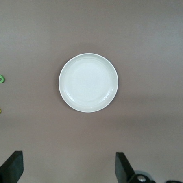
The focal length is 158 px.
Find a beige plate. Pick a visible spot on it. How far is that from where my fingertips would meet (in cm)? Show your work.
Where the fingertips would meet: pixel (70, 155), depth ≈ 16.4 cm
Beige plate: pixel (88, 82), depth ≈ 54.3 cm
Forward = object depth - fingertip depth = 54.3 - 16.4 = 37.9 cm
Right of the fingertips ≈ 3.6 cm
Down from the fingertips ≈ -11.3 cm
Distance = √(forward² + right² + down²) = √(37.9² + 3.6² + (-11.3)²) = 39.7 cm
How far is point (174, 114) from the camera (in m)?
0.580
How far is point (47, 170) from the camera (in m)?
0.626
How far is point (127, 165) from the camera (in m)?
0.121
